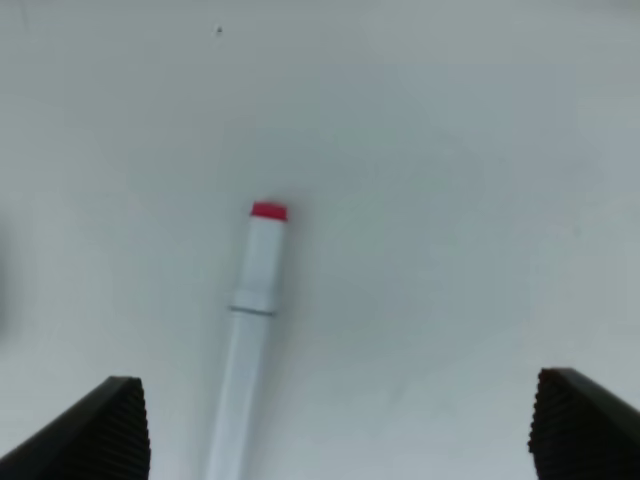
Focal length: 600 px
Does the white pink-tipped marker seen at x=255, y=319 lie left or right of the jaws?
left
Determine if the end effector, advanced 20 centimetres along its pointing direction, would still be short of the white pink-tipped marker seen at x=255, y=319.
Nope
